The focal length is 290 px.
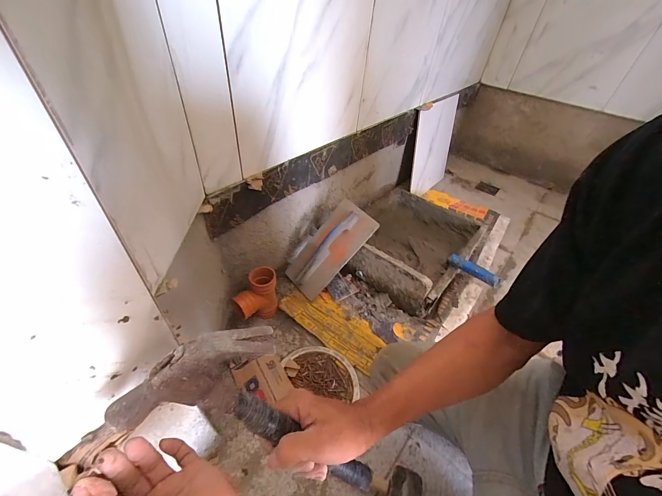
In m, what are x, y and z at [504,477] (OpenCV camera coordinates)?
(0.231, 0.307, 0.384)

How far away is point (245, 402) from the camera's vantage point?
264 mm

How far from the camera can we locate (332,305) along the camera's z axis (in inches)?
33.22

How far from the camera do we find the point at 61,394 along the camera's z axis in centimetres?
21.7

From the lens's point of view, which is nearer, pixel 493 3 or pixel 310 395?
pixel 310 395

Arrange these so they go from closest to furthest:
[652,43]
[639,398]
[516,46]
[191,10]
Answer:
[639,398], [191,10], [652,43], [516,46]

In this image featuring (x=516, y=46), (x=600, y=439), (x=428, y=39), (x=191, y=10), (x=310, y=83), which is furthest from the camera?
(x=516, y=46)

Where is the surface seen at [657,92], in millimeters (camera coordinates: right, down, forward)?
(1246, -595, 1096)

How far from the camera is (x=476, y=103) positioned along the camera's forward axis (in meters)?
1.422

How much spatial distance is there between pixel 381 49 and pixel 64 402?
88.2 centimetres

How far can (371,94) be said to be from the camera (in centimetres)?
79.7

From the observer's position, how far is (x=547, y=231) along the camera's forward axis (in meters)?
1.203

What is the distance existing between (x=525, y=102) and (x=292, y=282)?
135.2cm

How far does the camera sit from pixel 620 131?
1201mm

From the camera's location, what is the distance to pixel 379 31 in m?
0.706

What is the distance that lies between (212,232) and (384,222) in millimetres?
658

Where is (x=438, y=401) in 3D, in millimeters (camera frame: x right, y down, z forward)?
(132, 188, 351)

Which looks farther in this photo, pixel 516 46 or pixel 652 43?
pixel 516 46

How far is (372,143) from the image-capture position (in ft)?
3.064

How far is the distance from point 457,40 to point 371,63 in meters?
0.524

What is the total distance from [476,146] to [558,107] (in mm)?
354

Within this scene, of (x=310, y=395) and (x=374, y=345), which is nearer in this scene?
(x=310, y=395)

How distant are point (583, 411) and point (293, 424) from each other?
1.013 ft
